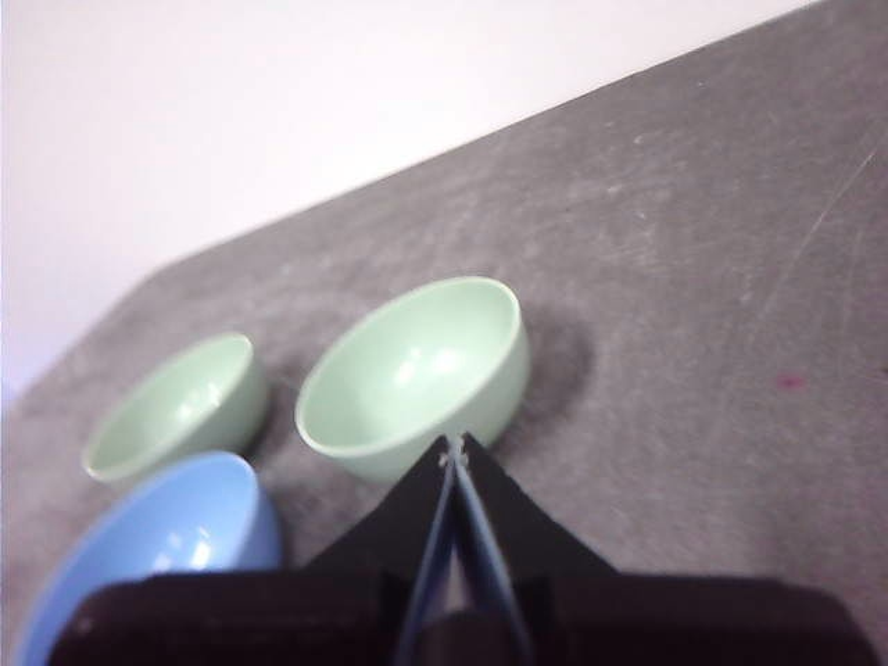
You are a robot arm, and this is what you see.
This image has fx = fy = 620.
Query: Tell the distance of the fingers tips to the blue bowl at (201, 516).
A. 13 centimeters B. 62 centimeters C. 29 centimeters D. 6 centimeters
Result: C
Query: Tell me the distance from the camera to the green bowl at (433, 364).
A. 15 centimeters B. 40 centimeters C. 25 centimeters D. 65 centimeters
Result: B
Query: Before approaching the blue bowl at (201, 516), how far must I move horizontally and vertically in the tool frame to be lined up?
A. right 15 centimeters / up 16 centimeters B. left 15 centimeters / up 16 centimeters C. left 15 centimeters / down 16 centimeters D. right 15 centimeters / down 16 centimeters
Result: C
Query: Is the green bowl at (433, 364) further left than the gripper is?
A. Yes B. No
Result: A
